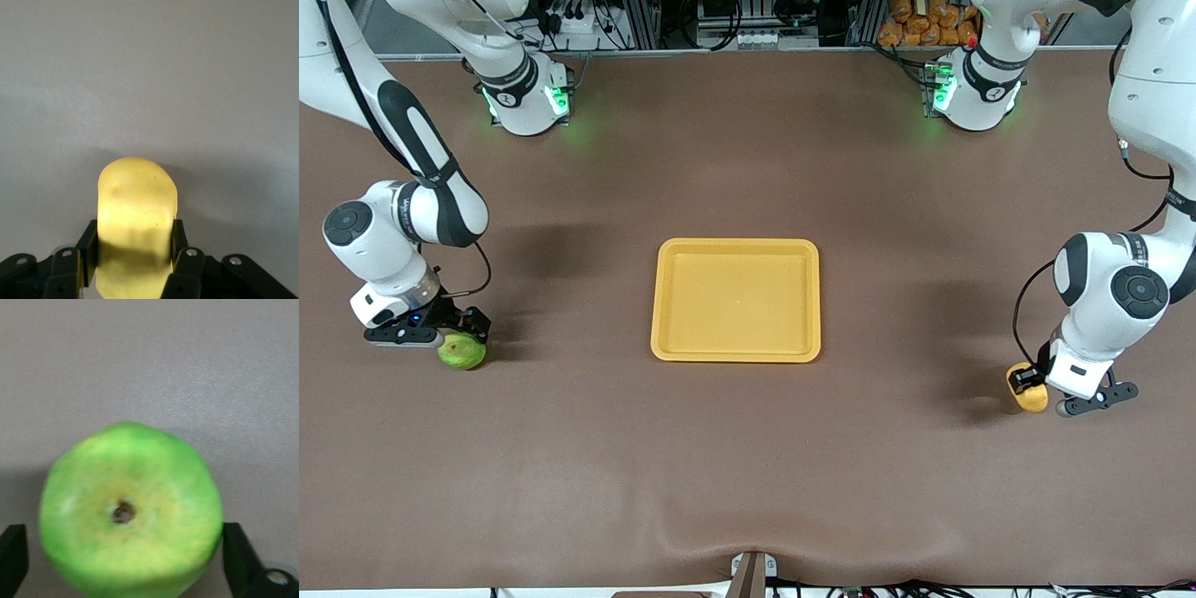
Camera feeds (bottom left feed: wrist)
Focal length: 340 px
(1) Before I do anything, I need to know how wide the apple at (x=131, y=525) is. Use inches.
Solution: around 2.7 inches
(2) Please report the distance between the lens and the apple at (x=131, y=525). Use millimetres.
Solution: around 125 millimetres
